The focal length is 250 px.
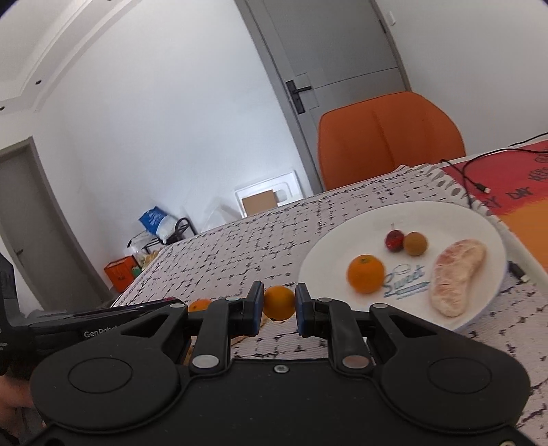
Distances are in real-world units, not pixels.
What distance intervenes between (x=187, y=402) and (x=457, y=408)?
57 mm

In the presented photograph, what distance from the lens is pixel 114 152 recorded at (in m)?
1.796

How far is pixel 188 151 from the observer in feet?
5.763

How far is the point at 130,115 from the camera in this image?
1.651 m

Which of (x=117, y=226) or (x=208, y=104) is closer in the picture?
(x=208, y=104)

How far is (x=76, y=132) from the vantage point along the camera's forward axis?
5.663ft

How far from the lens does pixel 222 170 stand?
1.795 m

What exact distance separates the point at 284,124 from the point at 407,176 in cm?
131.6

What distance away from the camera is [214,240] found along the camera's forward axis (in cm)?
53.7

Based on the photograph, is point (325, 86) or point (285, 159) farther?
point (285, 159)

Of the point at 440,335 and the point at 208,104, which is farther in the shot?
the point at 208,104

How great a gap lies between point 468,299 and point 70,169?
2977 mm

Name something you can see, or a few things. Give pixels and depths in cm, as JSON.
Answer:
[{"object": "plate", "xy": [329, 247], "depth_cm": 28.7}]

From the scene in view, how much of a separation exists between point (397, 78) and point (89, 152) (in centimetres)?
260.4

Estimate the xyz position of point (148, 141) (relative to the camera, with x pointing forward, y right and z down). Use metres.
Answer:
(1.739, -1.051, -0.674)

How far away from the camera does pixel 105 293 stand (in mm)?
2254

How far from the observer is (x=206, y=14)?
1.272 meters

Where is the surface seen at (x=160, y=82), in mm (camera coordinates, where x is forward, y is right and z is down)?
(1527, -905, -1077)
